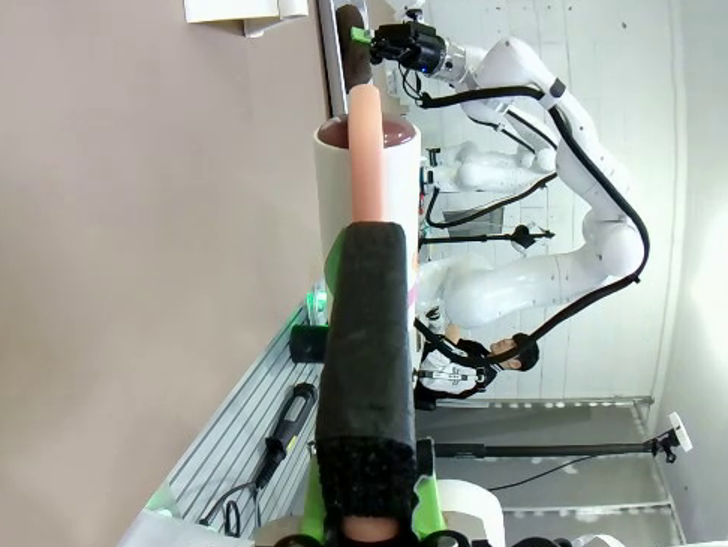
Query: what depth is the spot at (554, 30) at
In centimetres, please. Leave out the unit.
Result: 334.0
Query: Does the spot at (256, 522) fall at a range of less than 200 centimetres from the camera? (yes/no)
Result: Yes
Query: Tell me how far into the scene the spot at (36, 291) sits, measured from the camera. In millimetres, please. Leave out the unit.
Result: 258
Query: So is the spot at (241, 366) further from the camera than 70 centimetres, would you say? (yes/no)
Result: No
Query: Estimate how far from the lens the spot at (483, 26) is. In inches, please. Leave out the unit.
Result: 135.7
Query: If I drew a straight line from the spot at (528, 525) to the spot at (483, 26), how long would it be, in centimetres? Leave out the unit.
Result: 331.0
